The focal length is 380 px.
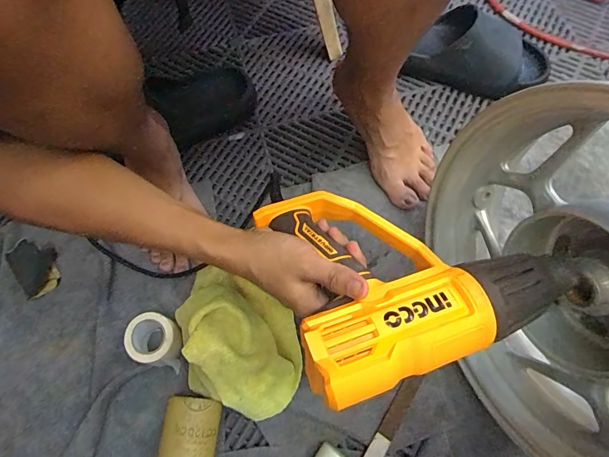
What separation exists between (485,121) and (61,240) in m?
0.60

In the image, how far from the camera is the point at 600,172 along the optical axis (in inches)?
23.44

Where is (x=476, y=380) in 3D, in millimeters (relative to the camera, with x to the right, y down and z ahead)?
(205, 181, 458)

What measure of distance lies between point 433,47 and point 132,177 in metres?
0.52

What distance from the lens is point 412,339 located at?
284 millimetres

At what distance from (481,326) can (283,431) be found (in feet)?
0.99

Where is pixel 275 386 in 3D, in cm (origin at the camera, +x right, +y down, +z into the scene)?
(-3.4, 18.6, 45.2)

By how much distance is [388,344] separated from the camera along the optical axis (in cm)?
28.2

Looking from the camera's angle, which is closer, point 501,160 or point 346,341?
point 346,341

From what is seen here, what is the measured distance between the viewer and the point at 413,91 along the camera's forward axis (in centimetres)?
66.0

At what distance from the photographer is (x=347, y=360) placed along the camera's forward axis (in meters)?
0.28

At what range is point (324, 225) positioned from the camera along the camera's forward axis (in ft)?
1.22

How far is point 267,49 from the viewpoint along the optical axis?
2.298 ft

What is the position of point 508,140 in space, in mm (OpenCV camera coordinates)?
(205, -89, 383)

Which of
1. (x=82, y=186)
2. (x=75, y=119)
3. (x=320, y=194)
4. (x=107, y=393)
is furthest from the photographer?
(x=107, y=393)

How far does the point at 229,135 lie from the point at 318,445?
1.563ft

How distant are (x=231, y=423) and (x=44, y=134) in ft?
1.33

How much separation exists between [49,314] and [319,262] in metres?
0.45

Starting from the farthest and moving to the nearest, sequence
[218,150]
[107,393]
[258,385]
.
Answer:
[218,150] → [107,393] → [258,385]

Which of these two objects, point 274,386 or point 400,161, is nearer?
point 274,386

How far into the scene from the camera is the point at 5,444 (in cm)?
49.6

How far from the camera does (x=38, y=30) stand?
0.17 m

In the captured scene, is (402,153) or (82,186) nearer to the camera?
(82,186)
